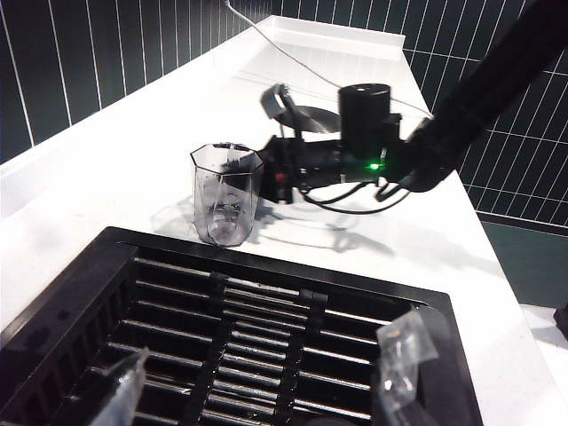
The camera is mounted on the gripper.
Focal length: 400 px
how far ahead along the gripper direction is the sink rack at [240, 337]
Use centimeters. -> 25.6 cm
The sink rack at [240, 337] is on the left or the right of the end effector? -> Left
